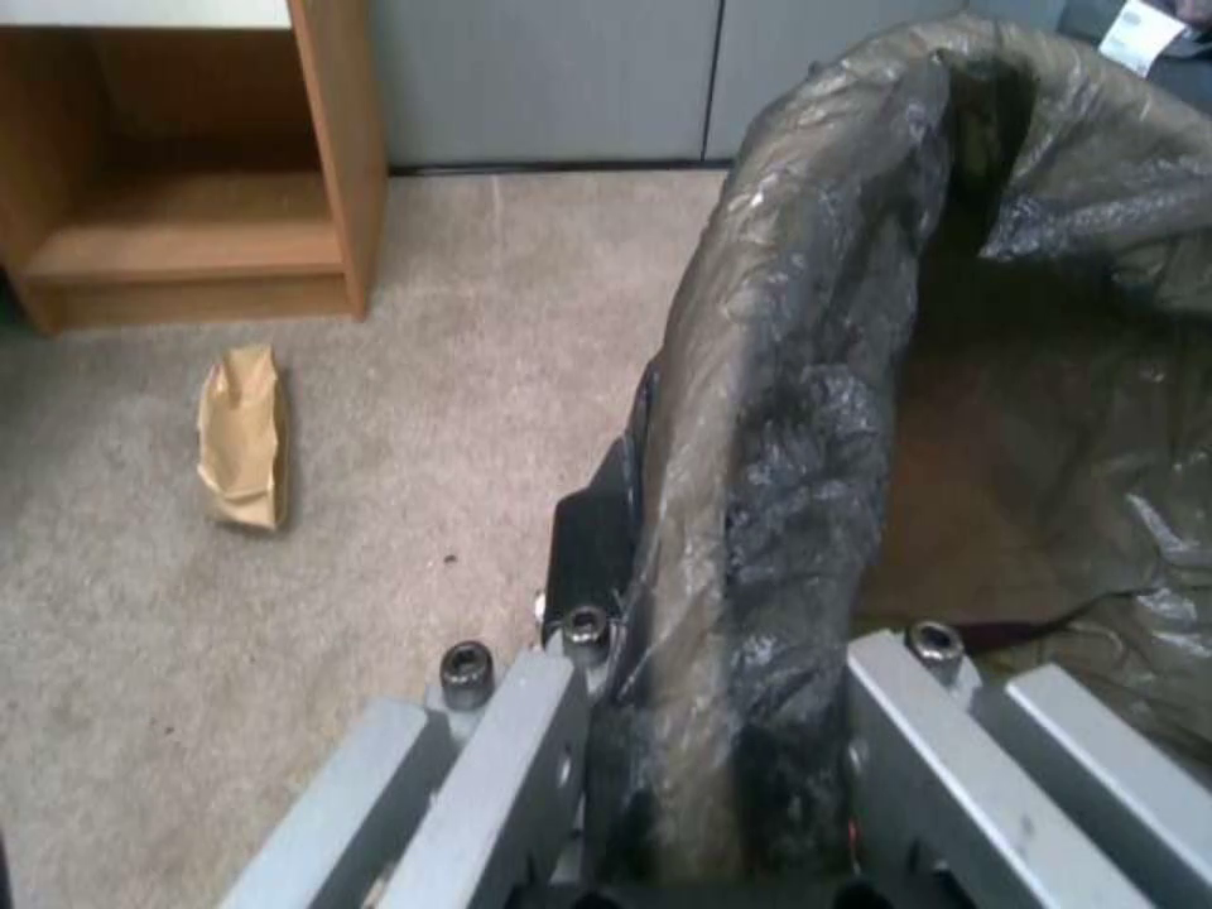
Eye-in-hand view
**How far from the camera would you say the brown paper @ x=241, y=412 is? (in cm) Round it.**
Depth: 71 centimeters.

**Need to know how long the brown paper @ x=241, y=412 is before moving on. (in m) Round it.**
I'd put the brown paper @ x=241, y=412 at 0.19 meters.

